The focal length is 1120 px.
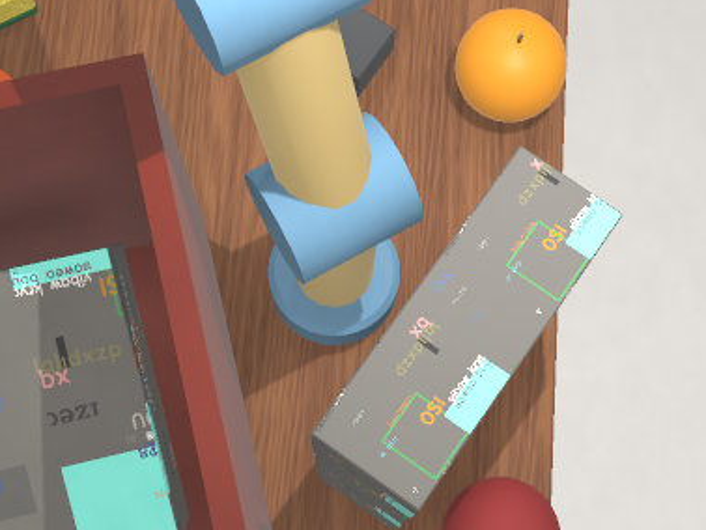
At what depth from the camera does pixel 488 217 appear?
490 millimetres

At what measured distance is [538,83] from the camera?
2.200ft

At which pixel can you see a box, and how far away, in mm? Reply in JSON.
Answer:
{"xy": [460, 338], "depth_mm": 475}

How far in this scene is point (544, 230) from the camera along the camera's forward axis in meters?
0.489

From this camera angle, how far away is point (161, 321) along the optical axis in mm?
680

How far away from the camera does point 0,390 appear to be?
0.572 metres

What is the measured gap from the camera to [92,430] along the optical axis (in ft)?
1.894

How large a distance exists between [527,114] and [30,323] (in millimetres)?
319

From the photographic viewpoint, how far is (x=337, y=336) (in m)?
0.654

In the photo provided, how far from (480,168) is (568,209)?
22.5 cm

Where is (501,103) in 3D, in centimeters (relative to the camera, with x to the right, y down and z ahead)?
(9.0, -9.7, 67.7)

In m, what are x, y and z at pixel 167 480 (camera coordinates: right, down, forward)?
(-0.098, 0.114, 0.586)

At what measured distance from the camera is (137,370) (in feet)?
1.895
